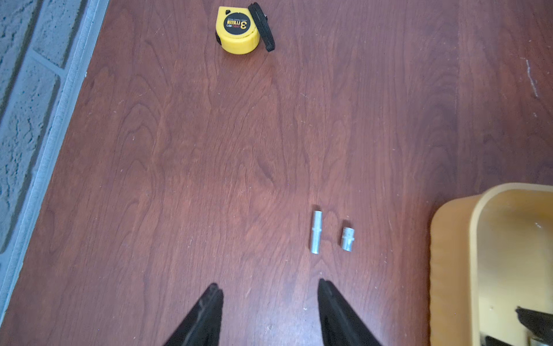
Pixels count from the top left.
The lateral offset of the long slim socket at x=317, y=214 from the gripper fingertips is 5.4 centimeters right.
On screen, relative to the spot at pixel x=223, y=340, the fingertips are higher.
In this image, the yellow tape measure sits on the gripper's left.
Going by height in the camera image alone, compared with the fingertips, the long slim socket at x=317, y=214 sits higher.
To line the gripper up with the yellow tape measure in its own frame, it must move 13.8 centimeters up.
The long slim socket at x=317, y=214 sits 23.4 centimeters from the camera.
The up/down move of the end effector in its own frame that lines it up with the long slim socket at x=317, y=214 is 5.8 centimeters down.
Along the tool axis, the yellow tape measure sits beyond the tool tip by 25.3 centimeters.
